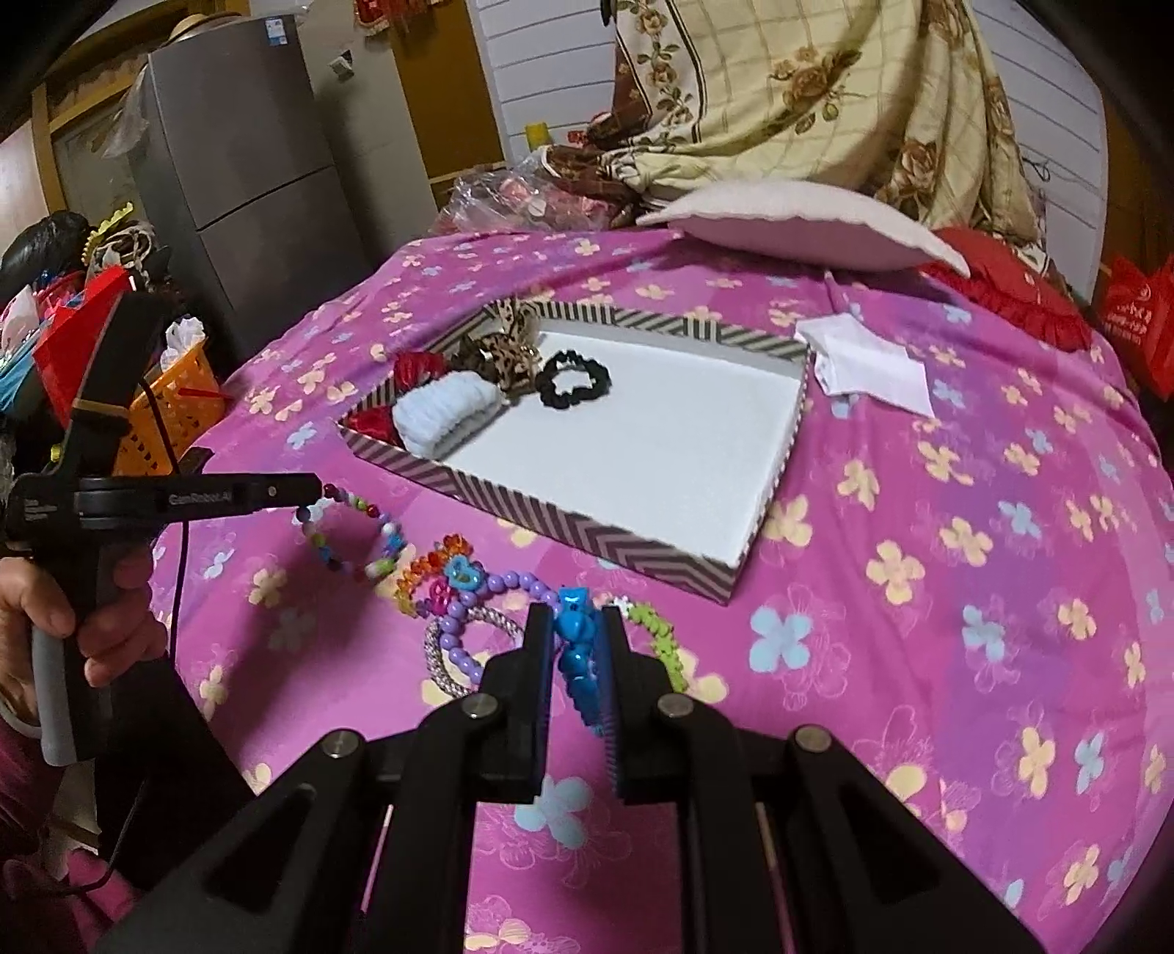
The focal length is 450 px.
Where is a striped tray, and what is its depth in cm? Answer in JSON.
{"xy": [706, 577], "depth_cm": 20.9}
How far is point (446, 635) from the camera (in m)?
0.228
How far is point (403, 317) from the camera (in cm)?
59.1
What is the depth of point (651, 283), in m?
0.512
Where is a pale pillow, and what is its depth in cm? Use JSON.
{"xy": [797, 220], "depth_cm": 40.5}
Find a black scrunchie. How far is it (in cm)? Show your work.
Location: (569, 359)
Edge pixels: (536, 389), (604, 366)
Apparent size = √((604 - 536)² + (389 - 366)²) = 72 px
Physical size ≈ 6.2 cm
Distance from the camera = focal length · physical size / apparent size = 450 · 6.2 / 72 = 38.8 cm
